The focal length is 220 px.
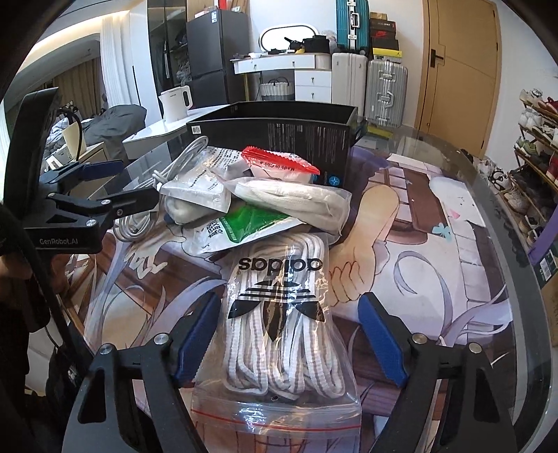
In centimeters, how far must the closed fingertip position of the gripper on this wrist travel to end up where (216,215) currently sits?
9.1

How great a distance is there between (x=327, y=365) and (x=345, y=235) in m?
0.107

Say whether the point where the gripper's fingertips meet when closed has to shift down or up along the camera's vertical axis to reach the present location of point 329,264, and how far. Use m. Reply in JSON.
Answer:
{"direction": "up", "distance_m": 0.021}

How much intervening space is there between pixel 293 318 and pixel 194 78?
2.724 meters

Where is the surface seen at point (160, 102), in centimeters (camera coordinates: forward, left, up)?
(210.9, 180.2, 193.7)

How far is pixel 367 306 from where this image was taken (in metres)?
0.099

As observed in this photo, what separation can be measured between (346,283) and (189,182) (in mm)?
151

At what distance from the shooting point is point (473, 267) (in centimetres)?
13.6

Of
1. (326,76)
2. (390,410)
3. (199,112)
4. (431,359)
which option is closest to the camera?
(431,359)

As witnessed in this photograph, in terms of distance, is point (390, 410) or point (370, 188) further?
point (370, 188)

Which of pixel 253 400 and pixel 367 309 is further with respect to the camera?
pixel 367 309

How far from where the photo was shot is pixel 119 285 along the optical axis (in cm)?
13.1

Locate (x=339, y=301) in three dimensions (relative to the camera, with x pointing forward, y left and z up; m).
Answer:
(0.126, -0.031, -0.037)

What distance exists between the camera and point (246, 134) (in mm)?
184

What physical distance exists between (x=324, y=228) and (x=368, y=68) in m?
1.889

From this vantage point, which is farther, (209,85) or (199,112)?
(209,85)

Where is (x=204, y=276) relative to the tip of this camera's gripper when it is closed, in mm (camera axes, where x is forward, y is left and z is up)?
(11, 61, 12)

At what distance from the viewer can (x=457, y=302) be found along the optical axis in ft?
0.378

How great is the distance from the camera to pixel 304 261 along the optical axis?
0.374 ft

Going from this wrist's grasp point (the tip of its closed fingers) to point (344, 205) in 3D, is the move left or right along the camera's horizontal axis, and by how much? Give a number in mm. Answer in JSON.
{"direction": "right", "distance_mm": 33}

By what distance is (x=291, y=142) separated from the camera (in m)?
0.176

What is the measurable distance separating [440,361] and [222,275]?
134 millimetres

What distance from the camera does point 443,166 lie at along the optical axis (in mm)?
282

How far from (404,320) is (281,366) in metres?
0.081

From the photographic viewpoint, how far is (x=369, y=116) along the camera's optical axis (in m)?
1.529

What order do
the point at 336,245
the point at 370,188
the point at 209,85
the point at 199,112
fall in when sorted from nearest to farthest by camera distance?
the point at 336,245
the point at 370,188
the point at 199,112
the point at 209,85

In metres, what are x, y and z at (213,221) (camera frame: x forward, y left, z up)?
(0.158, 0.059, 0.015)
